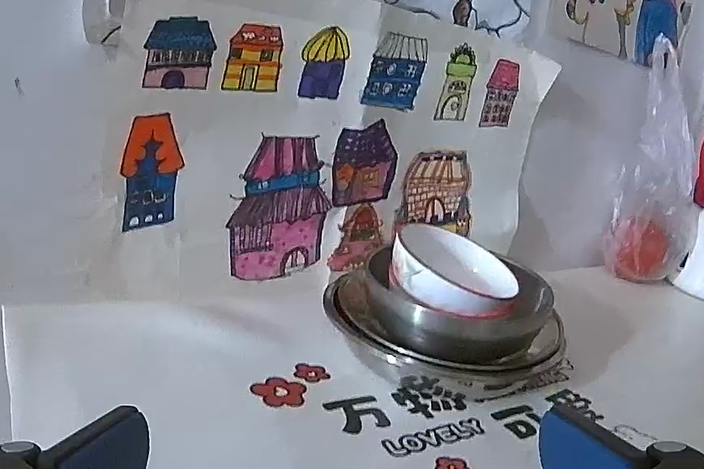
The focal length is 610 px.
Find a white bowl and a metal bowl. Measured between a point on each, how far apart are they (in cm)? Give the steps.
White bowl: at (456, 290), depth ≈ 34.5 cm
Metal bowl: at (438, 334), depth ≈ 34.4 cm
Offset across the image ≈ 2.8 cm
Depth offset = 34.5 − 34.4 = 0.1 cm
Distance = √(offset across the image² + depth offset²) = √(2.8² + 0.1²) = 2.8 cm
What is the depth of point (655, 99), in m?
0.553
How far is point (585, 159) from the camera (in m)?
0.591
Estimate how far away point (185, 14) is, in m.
0.357
